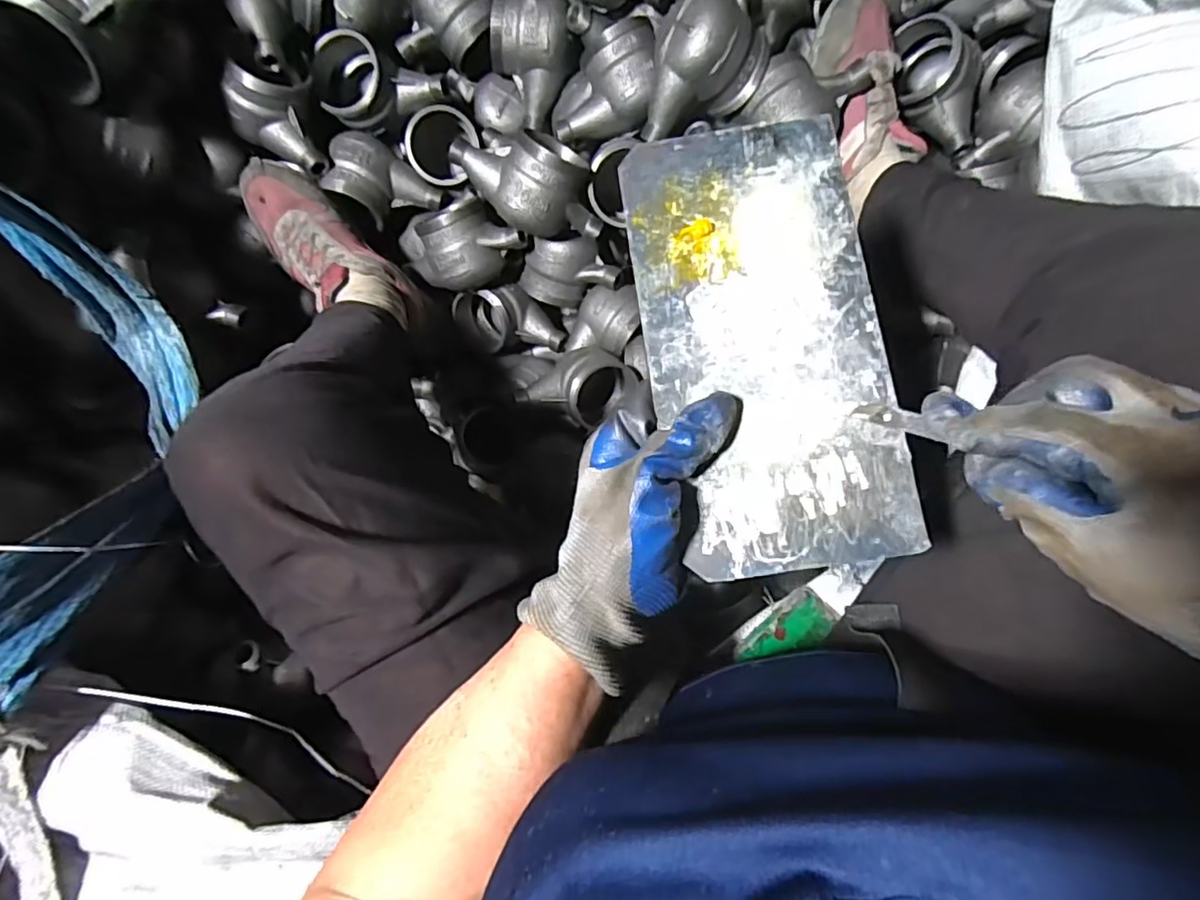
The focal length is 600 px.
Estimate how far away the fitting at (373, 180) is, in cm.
64.8
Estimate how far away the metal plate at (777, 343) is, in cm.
30.6
